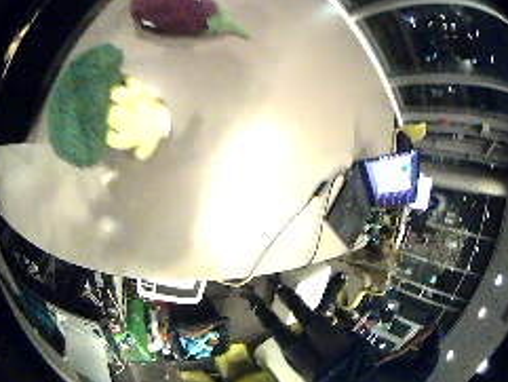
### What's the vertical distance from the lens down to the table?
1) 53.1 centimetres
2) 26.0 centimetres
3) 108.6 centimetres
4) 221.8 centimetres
2

